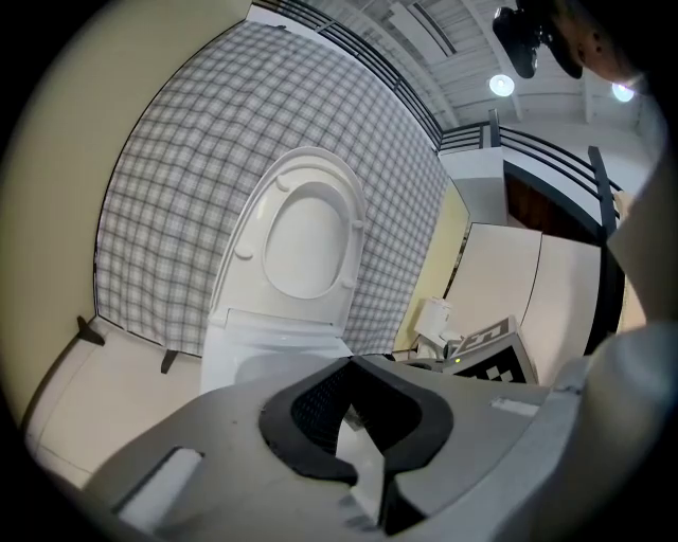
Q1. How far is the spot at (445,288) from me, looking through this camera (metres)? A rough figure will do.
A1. 1.55 metres

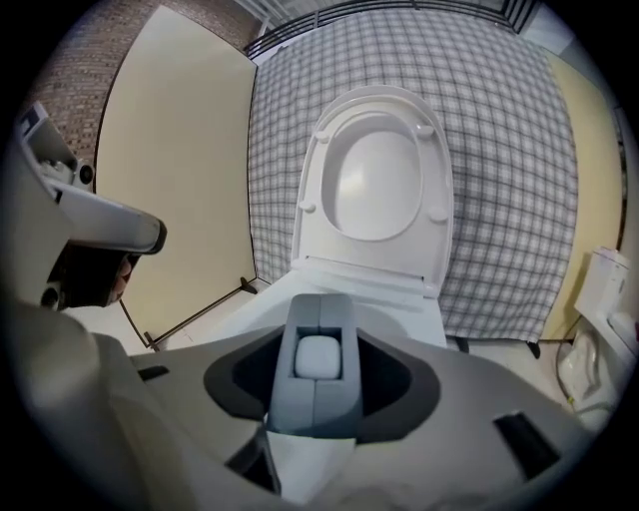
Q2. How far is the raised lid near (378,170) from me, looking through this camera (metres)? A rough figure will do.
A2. 0.34 metres

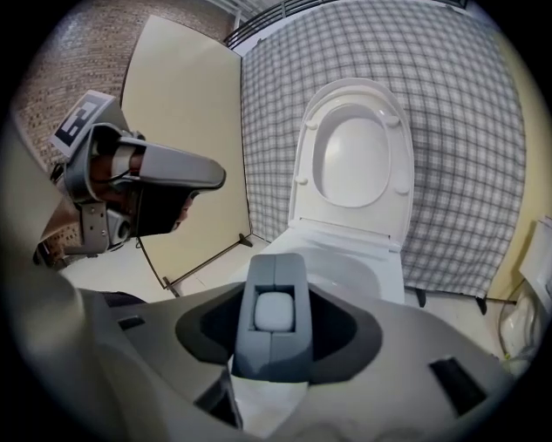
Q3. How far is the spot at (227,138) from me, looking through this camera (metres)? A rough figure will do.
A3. 0.89 metres

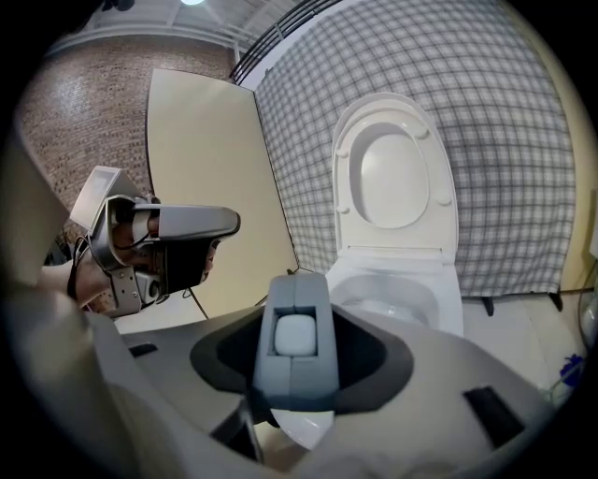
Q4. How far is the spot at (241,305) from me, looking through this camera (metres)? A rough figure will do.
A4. 0.90 metres

